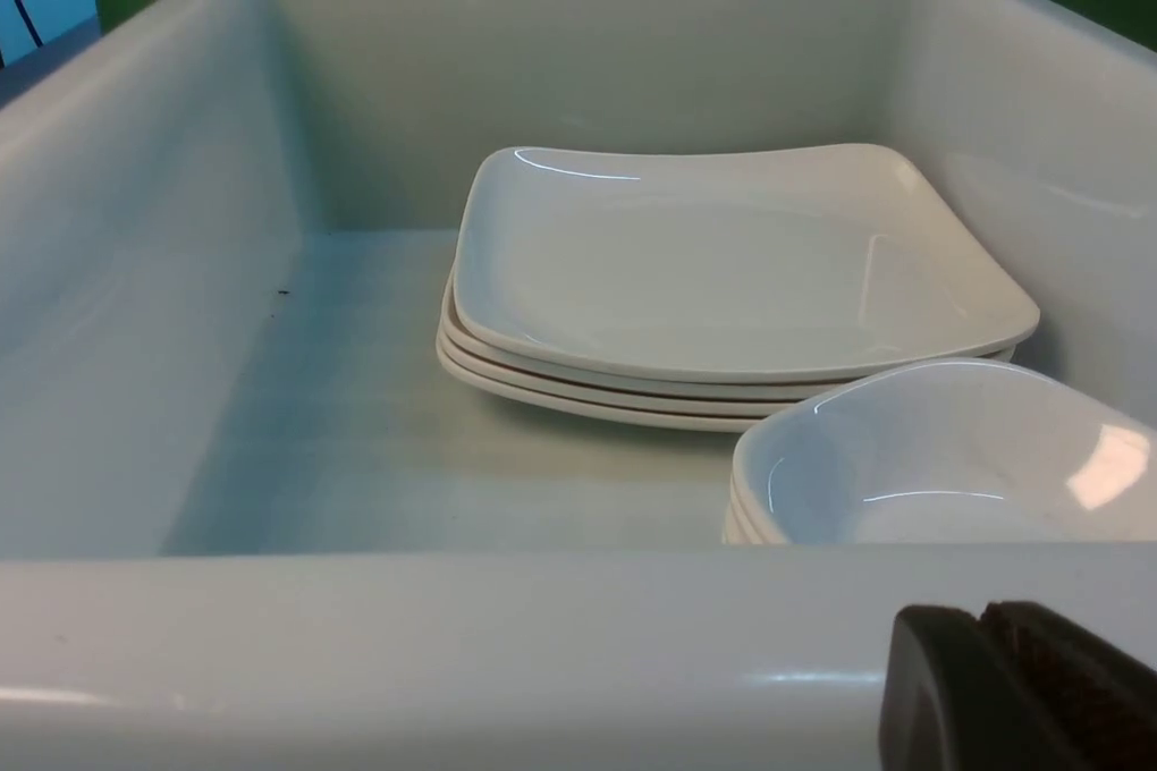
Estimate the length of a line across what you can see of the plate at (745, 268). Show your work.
Actual span ≈ 23.4 cm
Edge pixels: (456, 268), (995, 262)
Span in the image = √((995 - 456)² + (268 - 262)²) = 539 px
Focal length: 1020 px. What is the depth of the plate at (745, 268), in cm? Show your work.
Depth = focal length · actual span / span in the image = 1020 · 23.4 / 539 = 44.3 cm
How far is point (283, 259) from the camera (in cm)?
52.8
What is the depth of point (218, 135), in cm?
44.3
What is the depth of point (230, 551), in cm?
36.1
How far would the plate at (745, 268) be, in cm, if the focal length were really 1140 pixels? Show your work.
Depth = focal length · actual span / span in the image = 1140 · 23.4 / 539 = 49.5 cm
